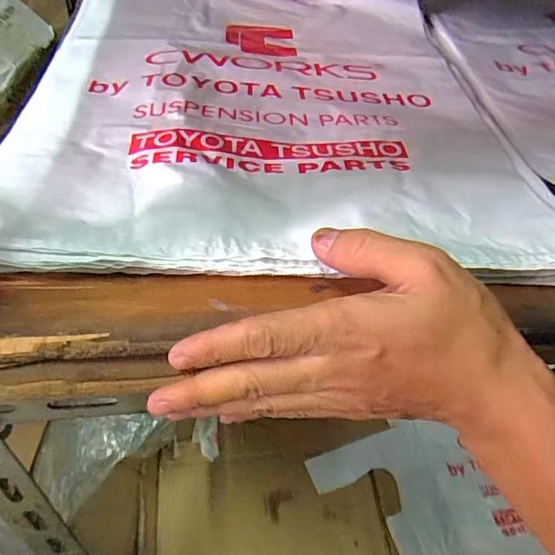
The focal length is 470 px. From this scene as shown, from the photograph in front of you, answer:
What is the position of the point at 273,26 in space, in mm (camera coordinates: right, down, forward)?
(-4, -264, 488)

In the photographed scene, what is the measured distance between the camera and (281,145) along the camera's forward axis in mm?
323

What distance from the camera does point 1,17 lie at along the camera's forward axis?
46.5 centimetres

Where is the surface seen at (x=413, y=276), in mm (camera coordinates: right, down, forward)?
(58, -1, 204)

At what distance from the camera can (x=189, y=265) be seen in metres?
0.236

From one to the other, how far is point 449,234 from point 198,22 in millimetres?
357

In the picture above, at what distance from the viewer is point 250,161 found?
0.303 m

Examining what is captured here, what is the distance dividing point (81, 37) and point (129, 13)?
71 millimetres

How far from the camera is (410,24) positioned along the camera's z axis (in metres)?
0.497

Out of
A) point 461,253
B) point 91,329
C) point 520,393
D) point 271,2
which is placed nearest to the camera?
point 520,393

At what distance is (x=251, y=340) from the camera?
0.204 meters

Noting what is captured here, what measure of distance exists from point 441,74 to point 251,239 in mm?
299

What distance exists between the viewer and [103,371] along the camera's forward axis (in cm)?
22.0

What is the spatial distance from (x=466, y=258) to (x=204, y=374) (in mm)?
150

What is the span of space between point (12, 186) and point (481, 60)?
43.3cm

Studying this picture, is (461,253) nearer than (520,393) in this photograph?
No

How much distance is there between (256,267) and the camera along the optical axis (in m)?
0.241

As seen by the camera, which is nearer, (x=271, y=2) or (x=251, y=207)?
(x=251, y=207)

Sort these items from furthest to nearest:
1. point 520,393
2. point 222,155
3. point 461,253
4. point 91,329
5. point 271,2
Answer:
point 271,2, point 222,155, point 461,253, point 91,329, point 520,393

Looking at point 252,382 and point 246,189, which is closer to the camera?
point 252,382

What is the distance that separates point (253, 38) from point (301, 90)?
11.3 centimetres

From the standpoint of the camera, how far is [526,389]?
198 millimetres

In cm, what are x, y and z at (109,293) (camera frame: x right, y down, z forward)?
(-8.5, 0.8, 23.6)
